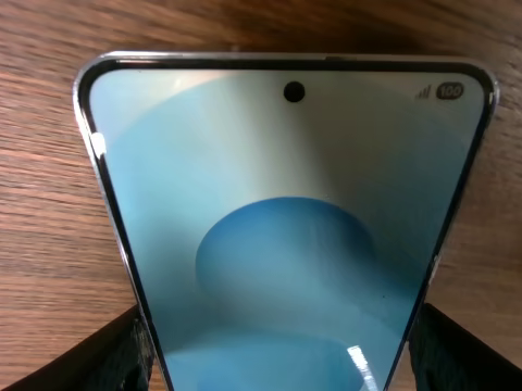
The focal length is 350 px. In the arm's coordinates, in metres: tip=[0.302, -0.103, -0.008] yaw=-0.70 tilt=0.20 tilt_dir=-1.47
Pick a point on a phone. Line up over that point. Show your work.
Phone: at (281, 161)
Going straight down, the gripper lands at: (284, 321)
Error right in the picture: about -0.001 m
Error up in the picture: about 0.049 m
Picture right, in the arm's axes = (cos(yaw), sin(yaw)) = (cos(-0.70), sin(-0.70)) = (0.765, -0.644)
Picture up, in the arm's axes = (-sin(yaw), cos(yaw)) = (0.644, 0.765)
Move = error right * picture right + error up * picture up = -0.001 * (0.765, -0.644) + 0.049 * (0.644, 0.765) = (0.031, 0.038) m
Target = tip + move = (0.302, -0.103) + (0.031, 0.038) = (0.333, -0.065) m
Distance to move = sqrt(0.031^2 + 0.038^2) = 0.049 m
Lined up before moving (within 0.02 m)? 0.049 >= 0.02, so no
